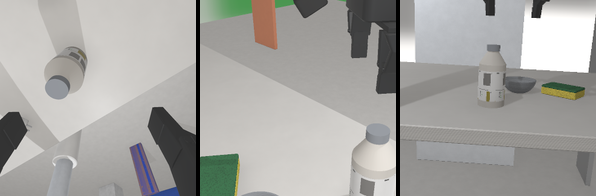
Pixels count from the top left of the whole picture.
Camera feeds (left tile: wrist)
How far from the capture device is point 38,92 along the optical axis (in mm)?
320

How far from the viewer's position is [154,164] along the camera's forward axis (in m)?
1.993

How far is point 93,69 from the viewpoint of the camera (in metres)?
0.290

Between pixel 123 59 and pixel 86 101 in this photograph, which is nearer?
pixel 123 59

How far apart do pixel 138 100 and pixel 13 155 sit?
118.8cm

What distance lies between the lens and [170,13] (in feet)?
0.770

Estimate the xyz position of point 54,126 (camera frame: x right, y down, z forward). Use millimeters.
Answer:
(-133, 87, 382)

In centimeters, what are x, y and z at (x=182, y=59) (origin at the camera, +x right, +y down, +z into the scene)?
(19.0, -8.7, 28.0)

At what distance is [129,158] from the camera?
1.903 metres

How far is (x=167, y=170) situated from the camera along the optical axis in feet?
6.850

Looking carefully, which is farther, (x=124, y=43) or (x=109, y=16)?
(x=124, y=43)

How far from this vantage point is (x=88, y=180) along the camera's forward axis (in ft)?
7.350

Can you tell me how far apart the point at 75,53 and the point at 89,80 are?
93 millimetres

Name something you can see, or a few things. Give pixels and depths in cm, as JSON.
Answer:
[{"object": "bottle", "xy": [65, 72], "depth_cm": 17.2}]

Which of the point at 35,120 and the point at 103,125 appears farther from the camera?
the point at 103,125

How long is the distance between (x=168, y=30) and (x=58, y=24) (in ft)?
0.723

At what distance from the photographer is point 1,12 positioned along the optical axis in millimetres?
231

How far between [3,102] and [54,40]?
0.738ft
